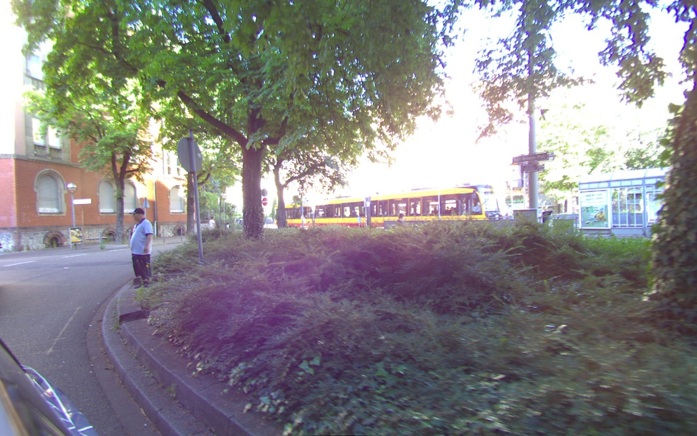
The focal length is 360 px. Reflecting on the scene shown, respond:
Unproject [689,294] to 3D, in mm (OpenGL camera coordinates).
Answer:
(3565, -777, -3731)

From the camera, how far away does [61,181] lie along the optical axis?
23285 mm

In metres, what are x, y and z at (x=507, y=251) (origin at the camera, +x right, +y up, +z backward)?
(2.11, -0.44, -4.65)

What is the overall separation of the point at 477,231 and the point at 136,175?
2521 cm

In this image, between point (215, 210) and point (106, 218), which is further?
point (215, 210)

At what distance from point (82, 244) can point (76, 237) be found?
50 centimetres

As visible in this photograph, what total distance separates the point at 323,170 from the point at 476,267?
706 inches

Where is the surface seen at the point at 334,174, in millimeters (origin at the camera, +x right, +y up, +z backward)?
(-518, 2565, -22856)

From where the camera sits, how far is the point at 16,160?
805 inches

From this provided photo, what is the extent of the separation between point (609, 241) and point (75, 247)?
28.0m

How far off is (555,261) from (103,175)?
86.7ft

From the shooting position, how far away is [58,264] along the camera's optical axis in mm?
13916

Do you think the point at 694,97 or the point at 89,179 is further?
the point at 89,179

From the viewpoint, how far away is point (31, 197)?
69.7ft

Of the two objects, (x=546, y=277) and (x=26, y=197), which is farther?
(x=26, y=197)

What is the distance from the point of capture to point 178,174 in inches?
1310

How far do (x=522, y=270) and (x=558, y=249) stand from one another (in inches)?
69.2

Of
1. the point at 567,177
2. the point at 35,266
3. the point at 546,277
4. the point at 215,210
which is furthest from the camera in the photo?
the point at 215,210

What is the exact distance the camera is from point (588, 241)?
5.50 meters

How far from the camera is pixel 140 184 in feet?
97.7

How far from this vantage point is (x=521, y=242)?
223 inches

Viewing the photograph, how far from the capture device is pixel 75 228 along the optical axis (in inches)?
947

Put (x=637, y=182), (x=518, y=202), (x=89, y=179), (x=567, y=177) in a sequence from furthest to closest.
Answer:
(x=518, y=202), (x=567, y=177), (x=89, y=179), (x=637, y=182)
